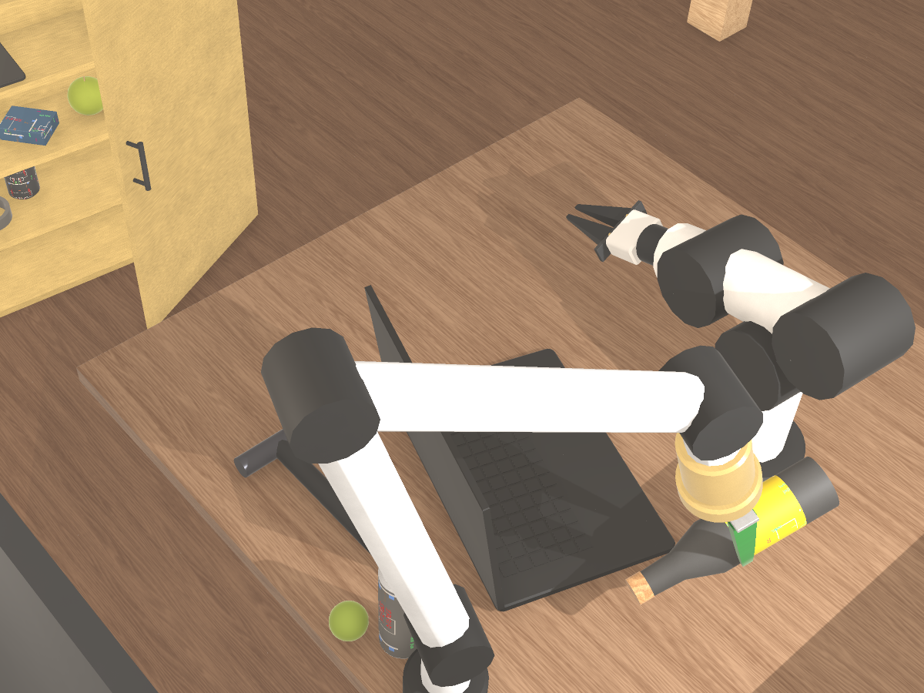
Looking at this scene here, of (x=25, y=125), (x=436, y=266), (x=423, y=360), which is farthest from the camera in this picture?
(x=25, y=125)

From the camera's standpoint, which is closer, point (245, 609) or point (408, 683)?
point (408, 683)

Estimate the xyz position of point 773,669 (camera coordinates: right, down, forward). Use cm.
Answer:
(33.4, 34.6, 139.8)

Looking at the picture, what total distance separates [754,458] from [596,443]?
0.364 meters

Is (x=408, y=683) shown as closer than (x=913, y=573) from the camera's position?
Yes

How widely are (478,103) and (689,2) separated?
773mm

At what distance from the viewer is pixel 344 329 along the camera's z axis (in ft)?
5.614

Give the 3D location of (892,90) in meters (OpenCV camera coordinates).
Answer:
(1.122, -0.667, 3.398)

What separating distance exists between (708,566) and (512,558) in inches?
9.30

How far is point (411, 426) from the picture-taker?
0.971 m

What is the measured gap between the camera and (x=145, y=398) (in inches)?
63.73

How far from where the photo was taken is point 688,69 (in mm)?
3425

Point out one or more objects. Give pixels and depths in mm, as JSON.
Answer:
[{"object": "ball", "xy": [348, 621], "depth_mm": 1372}]

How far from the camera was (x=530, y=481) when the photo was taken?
1539 millimetres

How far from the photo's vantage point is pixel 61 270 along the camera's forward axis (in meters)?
2.805

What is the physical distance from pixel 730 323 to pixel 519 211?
1.145 feet

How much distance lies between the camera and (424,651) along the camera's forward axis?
1.254 m

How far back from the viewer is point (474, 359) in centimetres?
168.5
